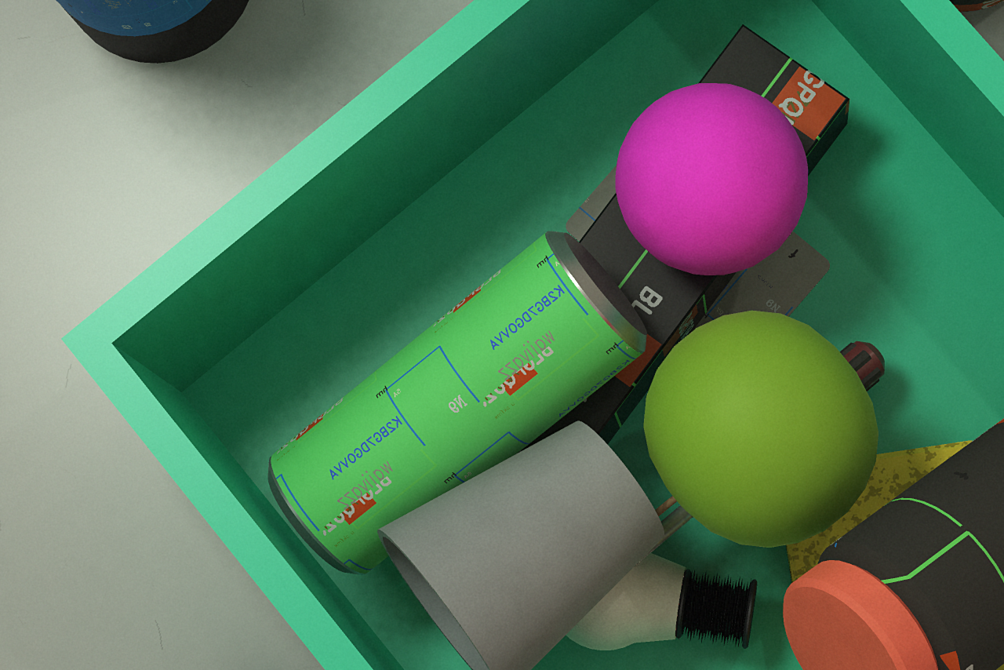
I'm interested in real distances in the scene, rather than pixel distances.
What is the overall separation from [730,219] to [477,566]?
0.476 ft

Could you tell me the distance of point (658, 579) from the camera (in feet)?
3.392

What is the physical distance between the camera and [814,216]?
42.70 inches

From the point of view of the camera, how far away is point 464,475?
100.1 centimetres

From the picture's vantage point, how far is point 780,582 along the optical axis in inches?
41.89

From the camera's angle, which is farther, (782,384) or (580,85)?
(580,85)

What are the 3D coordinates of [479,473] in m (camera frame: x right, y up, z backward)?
(-0.008, -0.048, -1.005)

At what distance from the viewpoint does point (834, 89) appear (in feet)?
3.447

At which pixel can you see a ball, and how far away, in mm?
[711, 179], 982 mm

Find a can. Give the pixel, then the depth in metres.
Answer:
(456,399), 0.989 metres

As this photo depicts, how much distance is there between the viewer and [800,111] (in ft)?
3.446

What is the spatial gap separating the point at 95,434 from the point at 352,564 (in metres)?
0.142

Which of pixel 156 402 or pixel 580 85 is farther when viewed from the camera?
pixel 580 85

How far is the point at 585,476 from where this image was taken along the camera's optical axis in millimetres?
976

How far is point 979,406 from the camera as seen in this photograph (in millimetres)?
1068

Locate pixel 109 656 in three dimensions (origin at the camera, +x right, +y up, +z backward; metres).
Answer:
(-0.146, -0.119, -1.086)

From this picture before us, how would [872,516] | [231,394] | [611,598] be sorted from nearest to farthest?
[872,516], [611,598], [231,394]

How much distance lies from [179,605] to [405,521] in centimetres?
14.3

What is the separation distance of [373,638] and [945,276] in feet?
0.812
